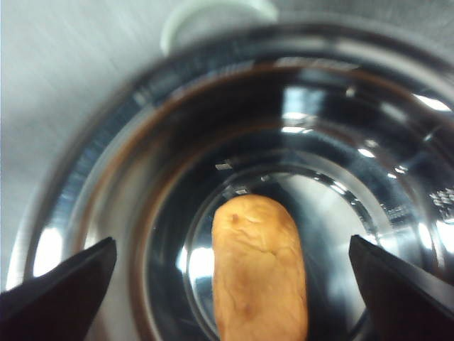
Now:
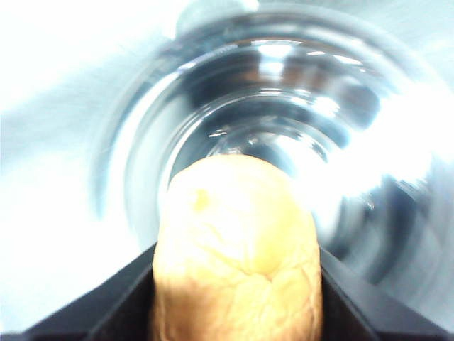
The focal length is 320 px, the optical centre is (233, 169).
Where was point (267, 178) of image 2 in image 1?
moved
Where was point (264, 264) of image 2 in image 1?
moved
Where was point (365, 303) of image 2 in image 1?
on the gripper
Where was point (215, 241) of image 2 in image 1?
moved
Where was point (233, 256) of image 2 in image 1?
moved
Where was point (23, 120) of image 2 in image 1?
out of view
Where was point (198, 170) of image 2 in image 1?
moved
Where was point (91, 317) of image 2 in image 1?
on the gripper
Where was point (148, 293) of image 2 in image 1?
on the gripper
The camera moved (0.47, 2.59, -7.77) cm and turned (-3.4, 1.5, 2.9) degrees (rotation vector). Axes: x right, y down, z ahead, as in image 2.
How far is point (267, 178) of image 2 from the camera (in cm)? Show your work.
Match in image 1: it moved, so can't triangulate
Estimated depth ≈ 9.9 cm
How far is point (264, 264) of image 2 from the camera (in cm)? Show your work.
Match in image 1: it moved, so can't triangulate
Estimated depth ≈ 8.2 cm
